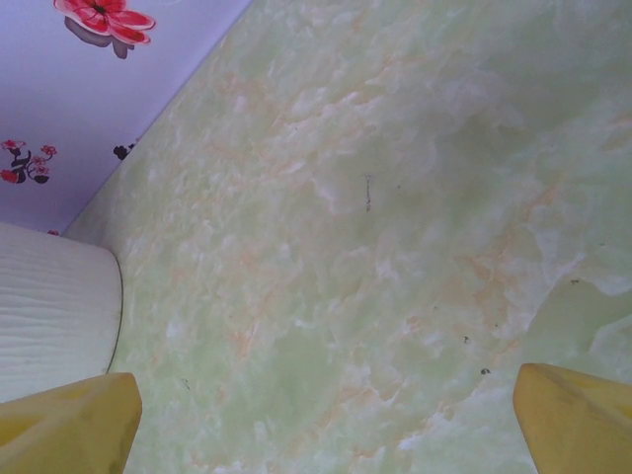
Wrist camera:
How far does the point at (147, 134) lie from the point of view of this shot, in cm?
About 54.6 cm
What depth would a depth sensor at the camera report for the point at (540, 157), in cm?
About 20.2 cm
Find the depth of the point at (481, 143). In cm, please.
About 22.5 cm
How far back from the lens is the point at (77, 407), in cm?
About 7.3 cm
